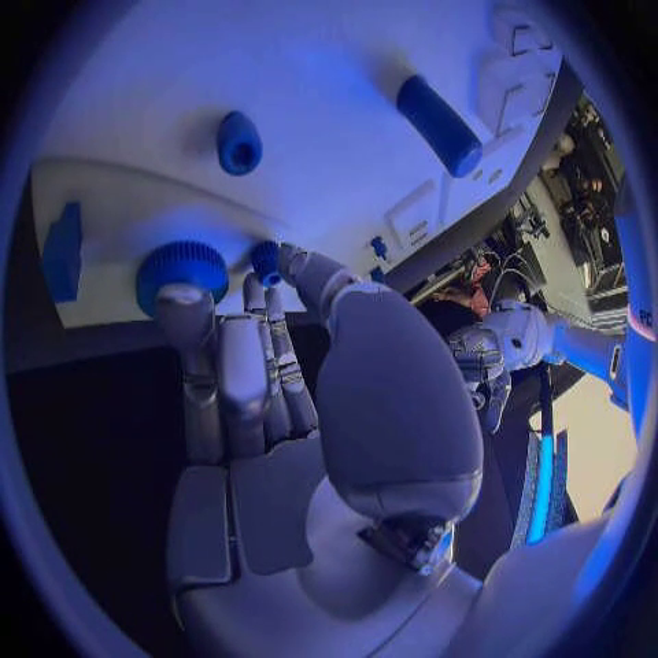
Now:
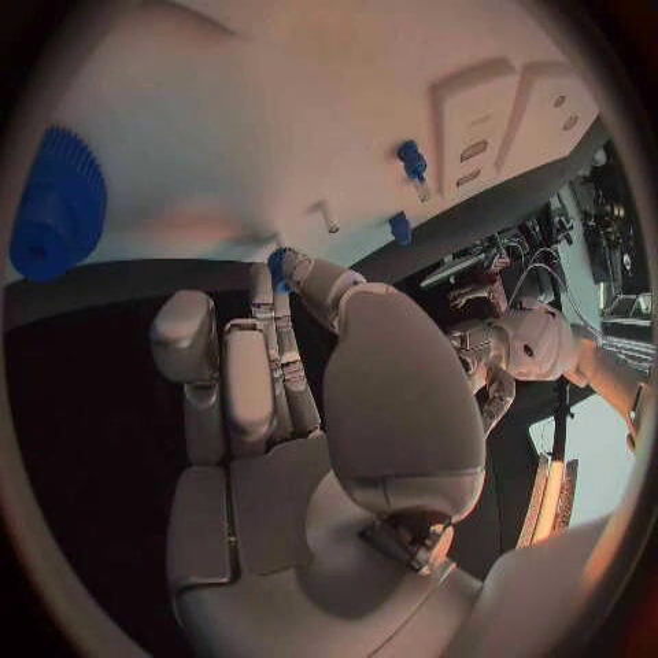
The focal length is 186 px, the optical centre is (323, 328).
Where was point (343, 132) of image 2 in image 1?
[340, 245]
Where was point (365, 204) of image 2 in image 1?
[353, 270]
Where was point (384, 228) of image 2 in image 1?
[367, 278]
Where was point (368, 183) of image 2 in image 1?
[354, 261]
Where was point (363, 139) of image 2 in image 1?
[351, 245]
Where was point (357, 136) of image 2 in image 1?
[347, 245]
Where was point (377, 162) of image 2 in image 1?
[359, 251]
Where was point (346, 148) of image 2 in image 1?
[341, 251]
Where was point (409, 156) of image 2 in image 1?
[376, 246]
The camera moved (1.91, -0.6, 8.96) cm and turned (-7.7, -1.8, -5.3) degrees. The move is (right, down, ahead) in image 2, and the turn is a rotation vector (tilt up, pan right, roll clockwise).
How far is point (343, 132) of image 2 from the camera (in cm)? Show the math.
In image 1: (340, 245)
Lens distortion: too large to triangulate
Estimated depth ~ 7.2 cm
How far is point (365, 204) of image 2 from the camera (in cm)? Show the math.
In image 1: (353, 270)
Lens distortion: too large to triangulate
Estimated depth ~ 14.1 cm
